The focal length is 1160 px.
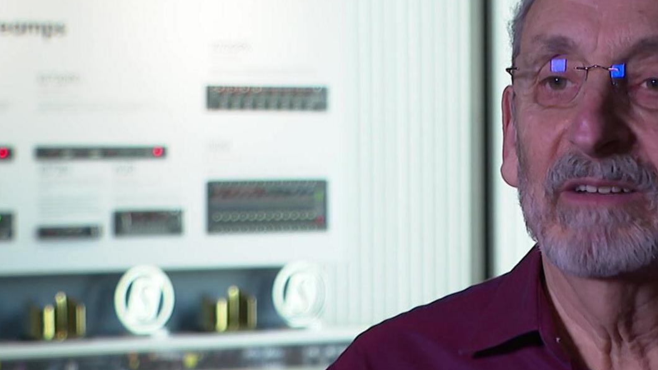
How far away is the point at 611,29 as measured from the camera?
1252 millimetres

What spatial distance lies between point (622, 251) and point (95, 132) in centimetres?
317

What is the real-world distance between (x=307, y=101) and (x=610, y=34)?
313cm

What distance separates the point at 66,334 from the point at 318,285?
938 mm

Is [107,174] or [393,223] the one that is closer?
[107,174]

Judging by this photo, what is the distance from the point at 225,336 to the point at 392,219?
1.18 meters

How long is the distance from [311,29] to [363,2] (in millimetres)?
799

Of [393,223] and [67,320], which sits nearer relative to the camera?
[67,320]

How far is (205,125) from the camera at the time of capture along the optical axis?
4.27 meters

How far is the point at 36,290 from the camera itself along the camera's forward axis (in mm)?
4276

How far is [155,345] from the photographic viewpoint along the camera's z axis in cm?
415

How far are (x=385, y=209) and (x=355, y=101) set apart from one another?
1.63ft

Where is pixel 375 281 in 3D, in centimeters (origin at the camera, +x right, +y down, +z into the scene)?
(21, 43, 519)

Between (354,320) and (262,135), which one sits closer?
(262,135)

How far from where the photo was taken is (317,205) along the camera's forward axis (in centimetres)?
442

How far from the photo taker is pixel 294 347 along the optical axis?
4299mm

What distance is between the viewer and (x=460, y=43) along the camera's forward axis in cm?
514

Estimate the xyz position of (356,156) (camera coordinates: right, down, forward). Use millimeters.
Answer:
(122, -126, 5111)

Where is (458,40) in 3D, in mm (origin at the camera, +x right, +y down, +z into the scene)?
(576, -645, 5134)

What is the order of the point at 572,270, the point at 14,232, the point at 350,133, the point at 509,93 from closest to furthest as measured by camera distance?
the point at 572,270 → the point at 509,93 → the point at 14,232 → the point at 350,133

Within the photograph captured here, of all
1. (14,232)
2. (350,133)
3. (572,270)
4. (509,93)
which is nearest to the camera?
(572,270)

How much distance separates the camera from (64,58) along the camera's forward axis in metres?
4.12

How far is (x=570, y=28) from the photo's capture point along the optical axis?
50.5 inches
